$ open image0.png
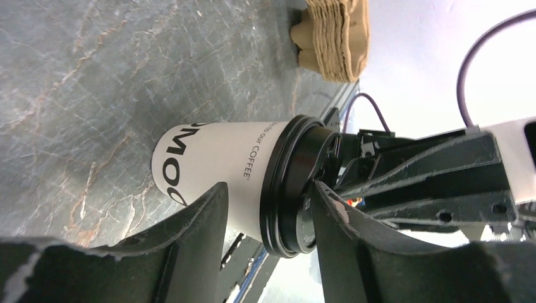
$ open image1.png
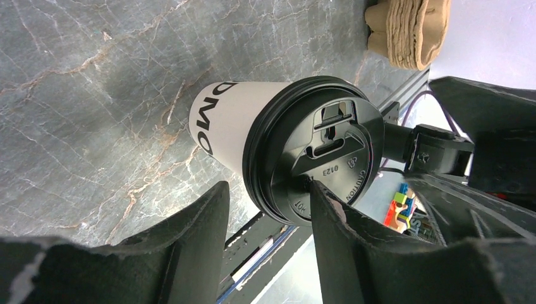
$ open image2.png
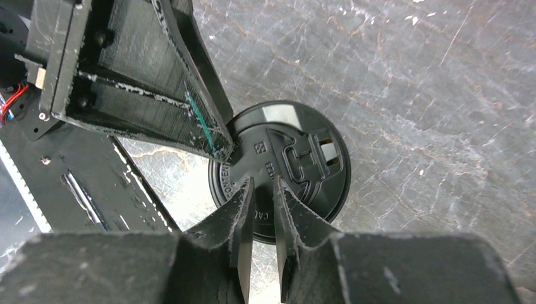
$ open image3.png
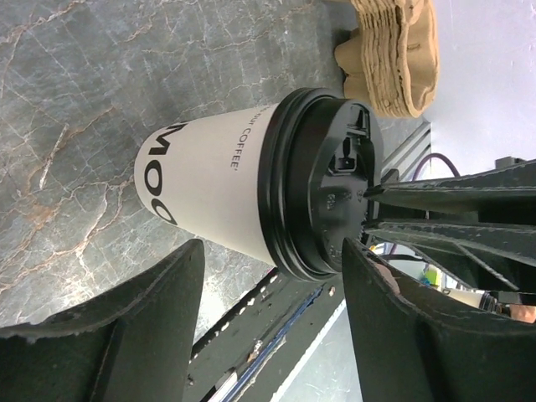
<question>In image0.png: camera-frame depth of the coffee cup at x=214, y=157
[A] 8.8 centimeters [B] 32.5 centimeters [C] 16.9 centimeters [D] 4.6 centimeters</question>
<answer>C</answer>
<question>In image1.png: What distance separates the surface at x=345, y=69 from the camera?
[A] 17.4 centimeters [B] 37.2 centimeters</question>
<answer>B</answer>
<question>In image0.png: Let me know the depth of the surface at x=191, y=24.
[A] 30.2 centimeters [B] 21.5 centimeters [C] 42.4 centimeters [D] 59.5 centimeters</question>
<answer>B</answer>
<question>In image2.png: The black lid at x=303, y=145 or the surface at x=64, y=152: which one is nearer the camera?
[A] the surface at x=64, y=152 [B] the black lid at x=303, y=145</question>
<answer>B</answer>
